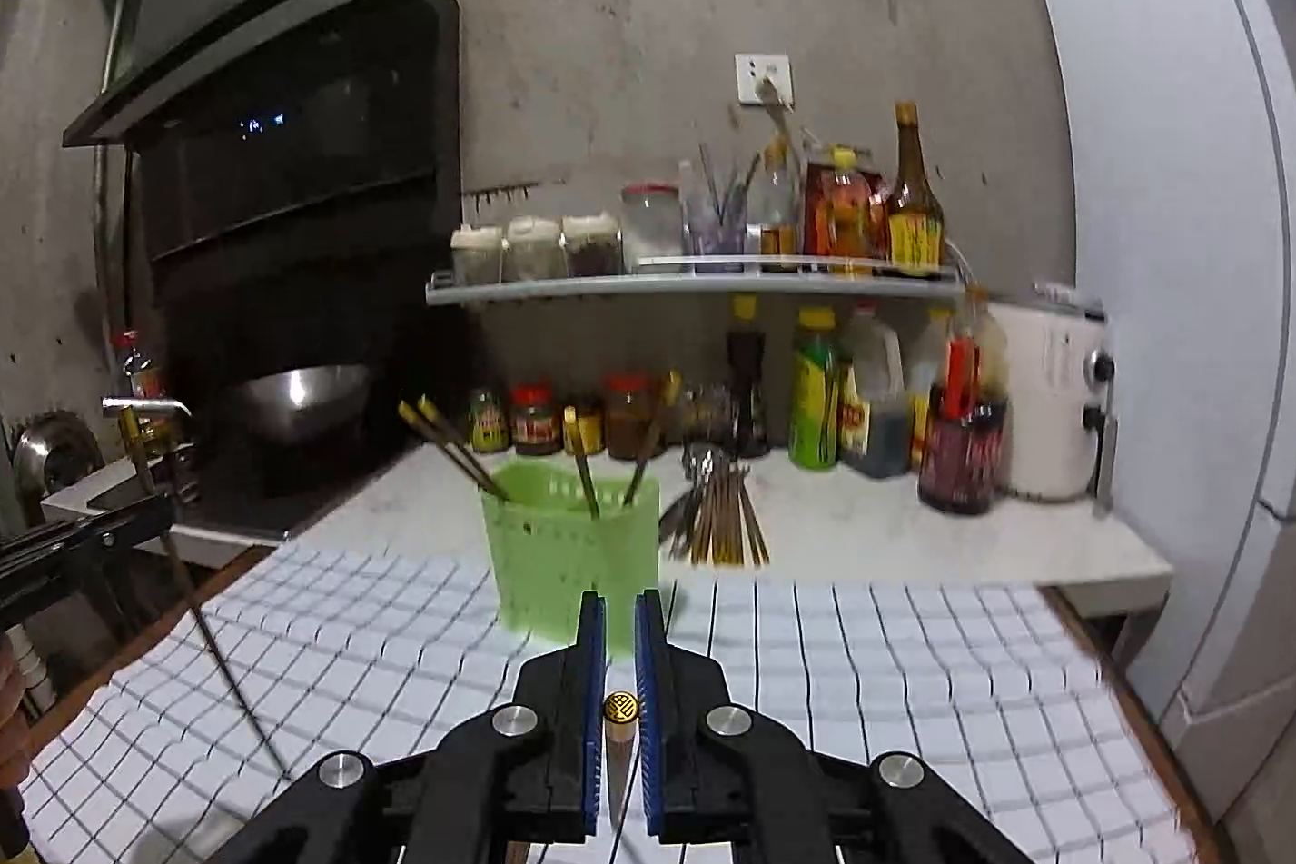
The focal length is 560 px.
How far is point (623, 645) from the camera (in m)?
0.446
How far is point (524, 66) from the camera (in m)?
0.754
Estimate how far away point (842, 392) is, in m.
0.782
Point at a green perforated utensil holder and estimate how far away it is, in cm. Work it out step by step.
Location: (552, 555)
Edge pixels: (489, 545), (657, 568)
Size in pixels = sqrt((657 - 489)^2 + (568 - 545)^2) = 170 px
Real size: about 14.2 cm
Depth = focal length * real size / size in pixels = 560 * 14.2 / 170 = 46.8 cm
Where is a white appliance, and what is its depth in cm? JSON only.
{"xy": [1056, 337], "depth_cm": 55.8}
